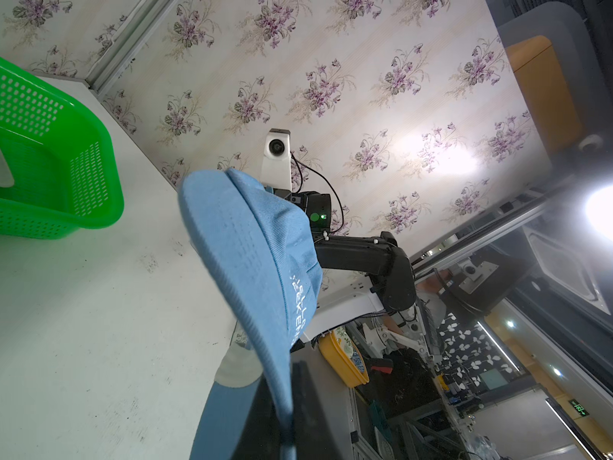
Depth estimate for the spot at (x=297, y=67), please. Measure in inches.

28.6 in.

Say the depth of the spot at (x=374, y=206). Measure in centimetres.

It's about 88.6 cm away.

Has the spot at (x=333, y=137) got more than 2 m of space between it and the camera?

No

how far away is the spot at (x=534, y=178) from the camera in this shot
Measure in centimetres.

It's about 87.6 cm away.

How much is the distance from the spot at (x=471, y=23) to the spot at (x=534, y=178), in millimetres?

They're about 490 mm apart.

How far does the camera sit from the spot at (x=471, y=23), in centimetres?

About 71.3 cm from the camera.

